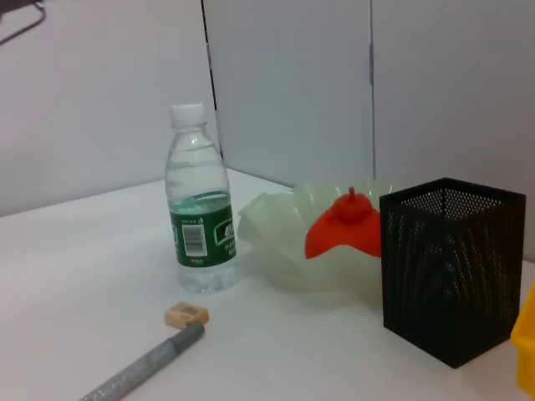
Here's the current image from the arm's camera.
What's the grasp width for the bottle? 5.8 cm
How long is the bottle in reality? 17.8 cm
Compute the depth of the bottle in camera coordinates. 46.1 cm
